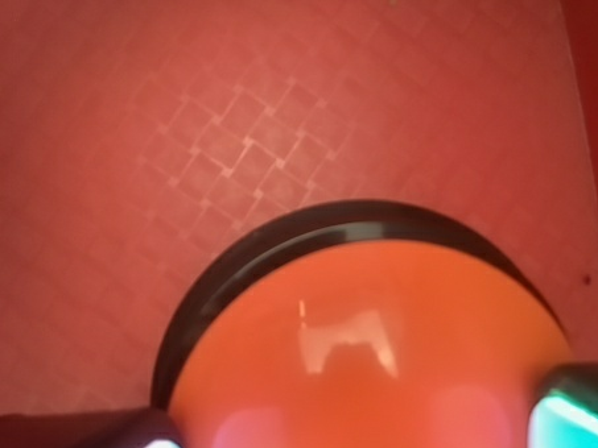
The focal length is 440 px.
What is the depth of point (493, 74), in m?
0.098
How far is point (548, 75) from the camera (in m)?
0.100
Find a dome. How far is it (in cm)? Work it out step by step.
Position in the image: (354, 368)
Endpoints: (170, 415), (526, 415)
Apparent span = 526 − 170 = 356 px
True span ≈ 5.5 cm
Depth = focal length × true span ÷ apparent span = 440 × 5.5 ÷ 356 = 6.8 cm
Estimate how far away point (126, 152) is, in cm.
8.8
